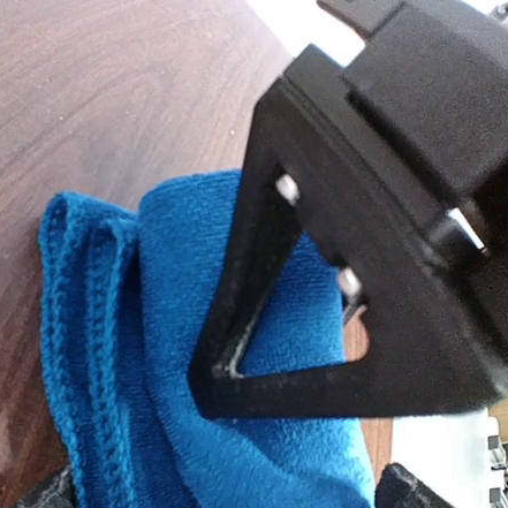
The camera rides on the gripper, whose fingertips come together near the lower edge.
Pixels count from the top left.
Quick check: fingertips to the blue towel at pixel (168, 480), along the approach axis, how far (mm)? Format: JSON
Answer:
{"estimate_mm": 7}
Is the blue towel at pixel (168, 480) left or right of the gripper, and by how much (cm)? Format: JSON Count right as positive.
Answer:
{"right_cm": -1.9}
